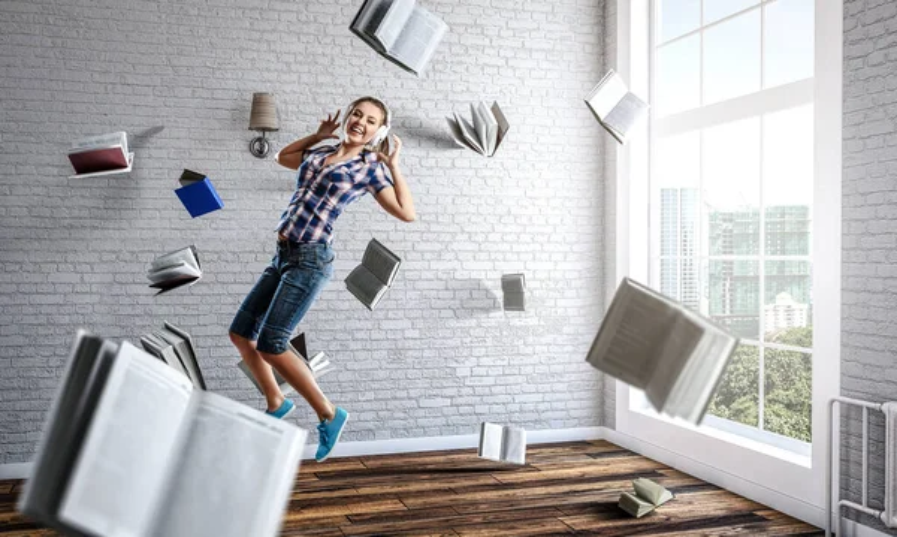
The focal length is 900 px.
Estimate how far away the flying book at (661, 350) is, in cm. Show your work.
Edges: (601, 323), (720, 382)
Actual size ≈ 25.1 cm
Apparent size = √((720 − 601)² + (382 − 323)²) = 133 px
Depth = focal length × actual size / apparent size = 900 × 25.1 / 133 = 169.8 cm
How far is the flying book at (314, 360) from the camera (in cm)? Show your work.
Edges: (296, 334), (326, 372)
Actual size ≈ 29.0 cm
Apparent size = √((326 − 296)² + (372 − 334)²) = 48 px
Depth = focal length × actual size / apparent size = 900 × 29.0 / 48 = 543.8 cm
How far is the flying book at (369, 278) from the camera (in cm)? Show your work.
Edges: (389, 249), (357, 299)
Actual size ≈ 31.1 cm
Apparent size = √((389 − 357)² + (299 − 249)²) = 59 px
Depth = focal length × actual size / apparent size = 900 × 31.1 / 59 = 474.4 cm
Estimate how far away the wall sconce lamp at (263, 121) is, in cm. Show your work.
Edges: (263, 92), (263, 158)
Actual size ≈ 40.0 cm
Apparent size = 158 − 92 = 66 px
Depth = focal length × actual size / apparent size = 900 × 40.0 / 66 = 545.5 cm
